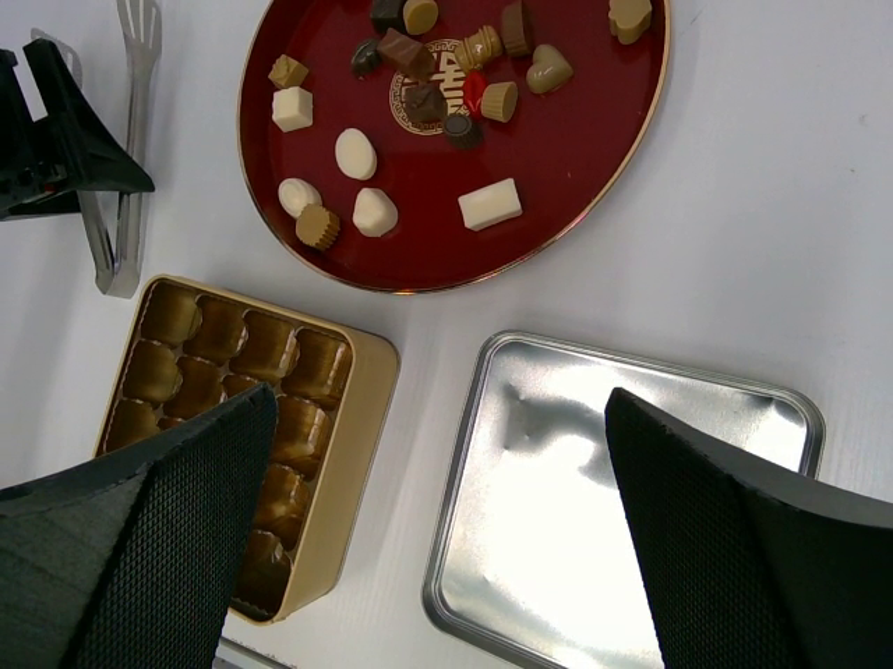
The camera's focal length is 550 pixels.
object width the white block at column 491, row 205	23 mm
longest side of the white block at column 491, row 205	36 mm
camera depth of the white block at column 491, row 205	335 mm
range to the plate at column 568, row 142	339 mm
